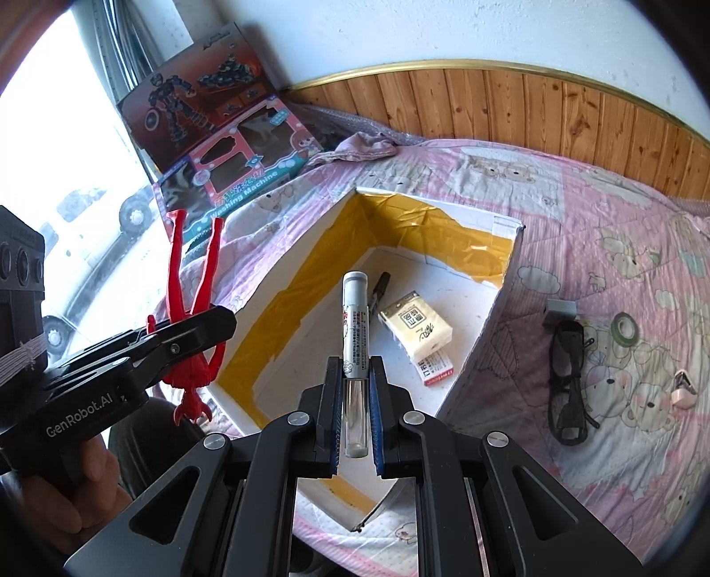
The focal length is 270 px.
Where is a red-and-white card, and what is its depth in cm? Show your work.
Position in the image: (437, 370)
Edges: (428, 355), (441, 380)
Apparent size = √((441 − 428)² + (380 − 355)²) = 28 px
Physical size ≈ 3.1 cm
Distance = focal length × physical size / apparent size = 270 × 3.1 / 28 = 29.9 cm
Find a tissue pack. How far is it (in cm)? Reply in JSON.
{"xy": [417, 328], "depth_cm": 28.9}
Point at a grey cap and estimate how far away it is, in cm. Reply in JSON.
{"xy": [355, 328], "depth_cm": 11.4}
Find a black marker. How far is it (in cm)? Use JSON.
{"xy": [381, 289], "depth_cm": 37.6}
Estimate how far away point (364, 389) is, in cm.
10.7
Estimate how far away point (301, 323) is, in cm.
36.3
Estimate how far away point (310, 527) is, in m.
0.215
